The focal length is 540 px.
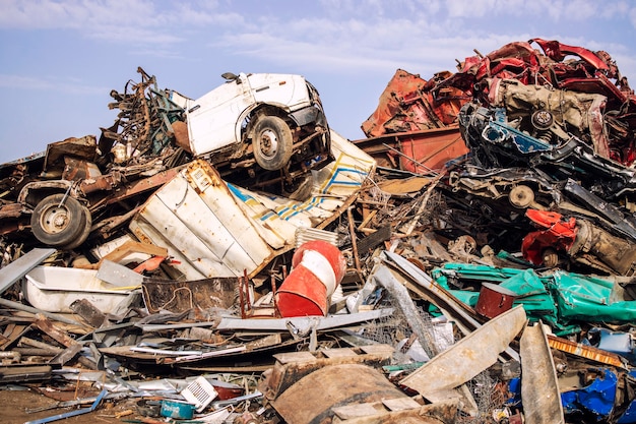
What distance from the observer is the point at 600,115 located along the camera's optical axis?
7609 mm

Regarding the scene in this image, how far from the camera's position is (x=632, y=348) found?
5336 millimetres

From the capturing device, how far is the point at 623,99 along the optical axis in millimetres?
8219

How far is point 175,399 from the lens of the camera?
4742 mm

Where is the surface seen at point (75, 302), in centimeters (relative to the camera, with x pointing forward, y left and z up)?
(706, 318, -119)

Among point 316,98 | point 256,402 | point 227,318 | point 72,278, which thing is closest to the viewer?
point 256,402

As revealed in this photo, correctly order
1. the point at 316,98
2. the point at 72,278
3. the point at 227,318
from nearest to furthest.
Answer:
the point at 227,318 < the point at 72,278 < the point at 316,98

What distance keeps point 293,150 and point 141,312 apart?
3.43m

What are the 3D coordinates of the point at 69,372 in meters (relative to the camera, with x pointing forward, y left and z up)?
(5.31, 2.46, -1.59)

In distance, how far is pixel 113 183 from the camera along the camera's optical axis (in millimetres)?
8102

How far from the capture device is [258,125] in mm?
8648

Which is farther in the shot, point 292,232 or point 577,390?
point 292,232

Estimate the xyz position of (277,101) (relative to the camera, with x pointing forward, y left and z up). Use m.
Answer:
(8.55, 0.64, 1.76)

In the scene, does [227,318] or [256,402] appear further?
[227,318]

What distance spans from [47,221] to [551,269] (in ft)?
23.3

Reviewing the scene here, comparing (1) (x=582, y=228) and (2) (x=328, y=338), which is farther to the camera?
(1) (x=582, y=228)

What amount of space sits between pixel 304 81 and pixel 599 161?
175 inches

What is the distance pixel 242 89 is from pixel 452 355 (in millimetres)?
5764

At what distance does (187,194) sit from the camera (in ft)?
26.7

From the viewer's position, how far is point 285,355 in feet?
12.4

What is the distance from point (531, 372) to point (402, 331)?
132 cm

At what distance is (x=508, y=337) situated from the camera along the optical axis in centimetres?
511

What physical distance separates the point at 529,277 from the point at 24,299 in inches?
253
